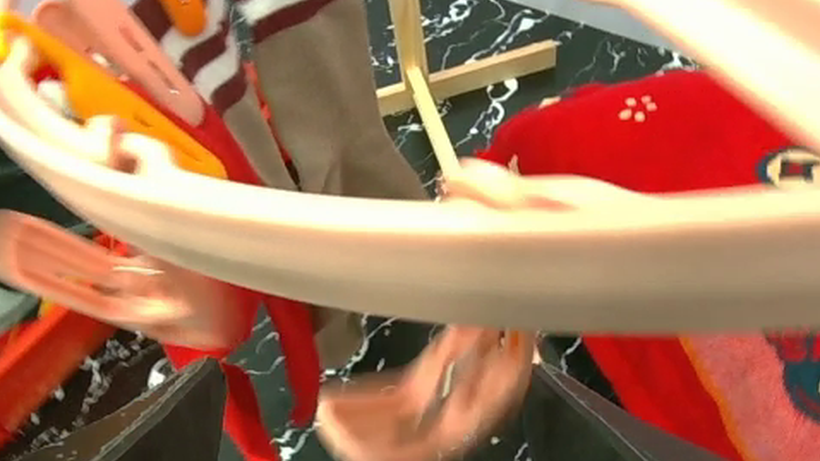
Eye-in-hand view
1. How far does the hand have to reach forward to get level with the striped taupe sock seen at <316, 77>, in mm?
199
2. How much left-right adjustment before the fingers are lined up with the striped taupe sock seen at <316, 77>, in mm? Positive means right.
-24
